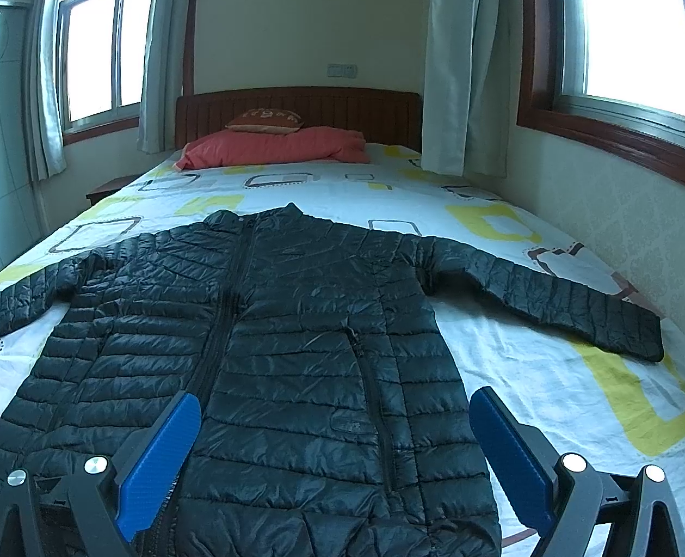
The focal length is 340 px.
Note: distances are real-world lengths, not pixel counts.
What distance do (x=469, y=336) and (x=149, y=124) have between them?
6.442 ft

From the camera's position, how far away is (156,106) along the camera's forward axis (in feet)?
4.932

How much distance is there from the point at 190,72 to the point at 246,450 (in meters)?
2.107

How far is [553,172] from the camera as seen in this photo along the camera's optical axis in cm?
76.6

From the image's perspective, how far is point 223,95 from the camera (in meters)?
1.635

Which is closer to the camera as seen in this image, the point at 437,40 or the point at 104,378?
the point at 104,378

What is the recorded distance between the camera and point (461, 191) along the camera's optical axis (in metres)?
1.042

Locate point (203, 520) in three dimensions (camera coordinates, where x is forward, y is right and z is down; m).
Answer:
(0.159, -0.090, 0.155)

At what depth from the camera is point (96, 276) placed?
0.428 meters

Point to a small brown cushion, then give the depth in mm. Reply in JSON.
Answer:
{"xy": [266, 120], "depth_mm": 1441}

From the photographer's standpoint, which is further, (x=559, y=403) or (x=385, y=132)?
(x=385, y=132)

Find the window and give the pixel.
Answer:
[630, 34]

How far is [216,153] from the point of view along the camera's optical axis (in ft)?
4.447

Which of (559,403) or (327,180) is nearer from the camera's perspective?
(559,403)

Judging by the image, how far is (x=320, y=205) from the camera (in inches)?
32.14

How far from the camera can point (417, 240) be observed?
1.928 feet

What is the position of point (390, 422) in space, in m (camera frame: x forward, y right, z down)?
(0.272, 0.043, 0.126)

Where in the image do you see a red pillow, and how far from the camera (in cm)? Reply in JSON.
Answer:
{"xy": [277, 146], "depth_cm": 139.0}

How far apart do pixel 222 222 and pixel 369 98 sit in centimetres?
150.7

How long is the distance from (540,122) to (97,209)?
141.3 centimetres
